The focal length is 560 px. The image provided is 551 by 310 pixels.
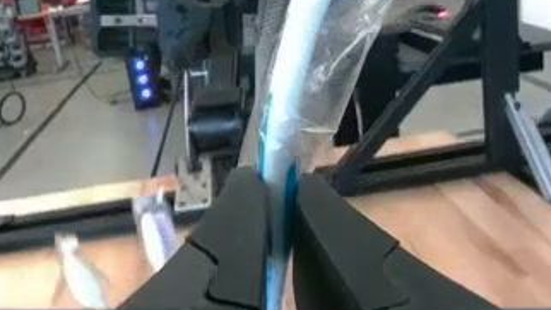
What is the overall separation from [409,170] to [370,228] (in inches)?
28.72

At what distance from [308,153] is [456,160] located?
746mm

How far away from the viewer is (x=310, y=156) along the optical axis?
0.329 feet

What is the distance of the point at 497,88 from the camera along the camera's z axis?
0.721 m

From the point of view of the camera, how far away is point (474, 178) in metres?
0.792

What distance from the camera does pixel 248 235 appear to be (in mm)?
78

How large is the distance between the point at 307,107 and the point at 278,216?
1.9 centimetres

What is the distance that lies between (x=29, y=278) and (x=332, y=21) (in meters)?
0.664

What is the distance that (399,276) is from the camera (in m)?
0.068

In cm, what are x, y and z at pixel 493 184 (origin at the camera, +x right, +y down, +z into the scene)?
(28.8, 3.6, 77.3)

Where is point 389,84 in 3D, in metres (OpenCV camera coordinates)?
(0.226, -0.143, 1.132)

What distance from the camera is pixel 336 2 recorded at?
9.4cm

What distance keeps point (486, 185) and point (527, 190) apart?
49 millimetres

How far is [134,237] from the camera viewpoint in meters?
0.723

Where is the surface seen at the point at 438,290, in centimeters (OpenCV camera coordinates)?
(1.8, 1.5, 6.6)

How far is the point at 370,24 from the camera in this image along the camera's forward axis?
9.7 centimetres

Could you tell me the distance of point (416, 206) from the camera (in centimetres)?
74.0

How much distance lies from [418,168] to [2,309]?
55.6 centimetres
